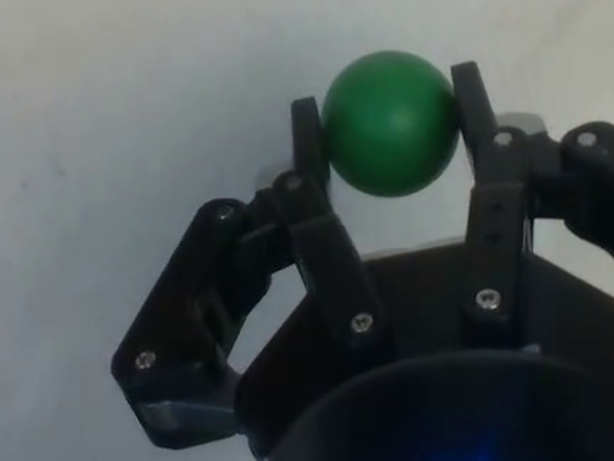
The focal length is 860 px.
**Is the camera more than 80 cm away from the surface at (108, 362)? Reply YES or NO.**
NO

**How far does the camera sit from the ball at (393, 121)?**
20.9 cm

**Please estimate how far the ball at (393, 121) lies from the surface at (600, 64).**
20.4 cm

